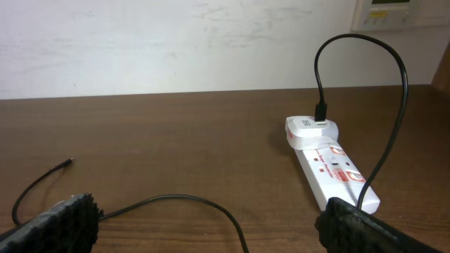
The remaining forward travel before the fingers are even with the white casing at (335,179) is 6.9 inches.
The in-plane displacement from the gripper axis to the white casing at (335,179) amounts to 6.2 inches to the right and 4.9 inches down.
